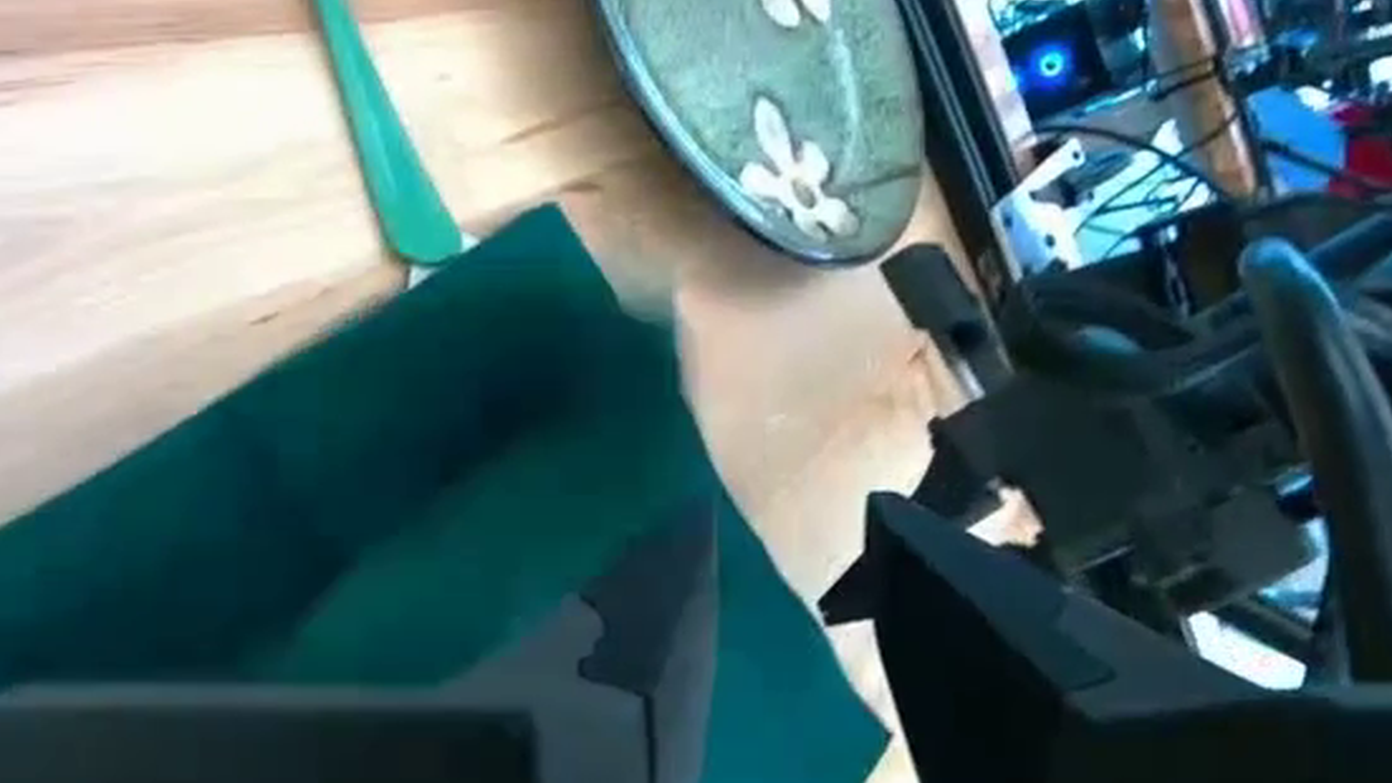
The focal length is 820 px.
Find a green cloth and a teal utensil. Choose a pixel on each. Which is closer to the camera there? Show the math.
Green cloth: at (365, 519), depth: about 19.9 cm
Teal utensil: at (415, 221), depth: about 22.5 cm
Compare the depths: 19.9 < 22.5
Closer to the camera: green cloth
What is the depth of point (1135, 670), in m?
0.06
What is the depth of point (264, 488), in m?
0.18
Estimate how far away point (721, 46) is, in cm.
32.7
